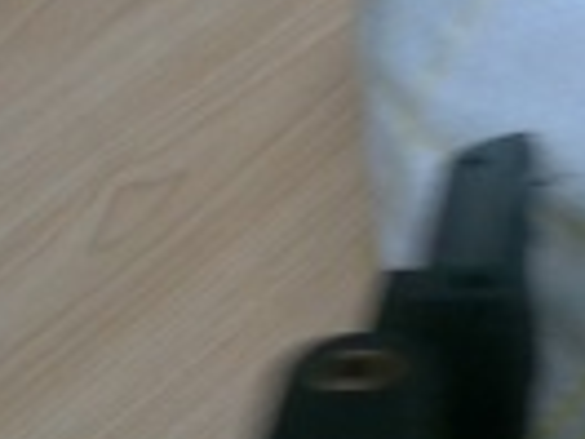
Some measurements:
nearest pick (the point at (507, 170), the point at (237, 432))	point at (507, 170)
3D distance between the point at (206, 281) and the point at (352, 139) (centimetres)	3.6
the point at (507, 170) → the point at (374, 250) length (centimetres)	6.8
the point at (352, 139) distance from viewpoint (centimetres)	17.9
